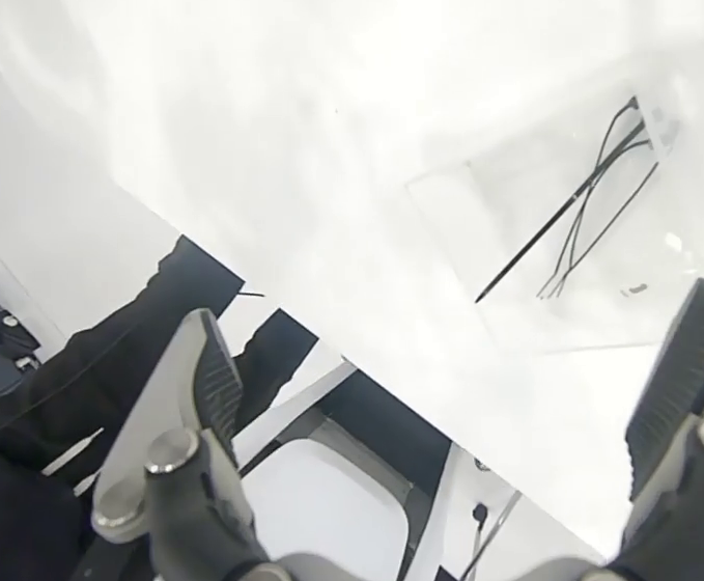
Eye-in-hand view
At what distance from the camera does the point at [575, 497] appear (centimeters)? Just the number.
28.5

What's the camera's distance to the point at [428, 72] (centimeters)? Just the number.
18.5

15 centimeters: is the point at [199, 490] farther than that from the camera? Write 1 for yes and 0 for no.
0

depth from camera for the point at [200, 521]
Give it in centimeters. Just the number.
7.6

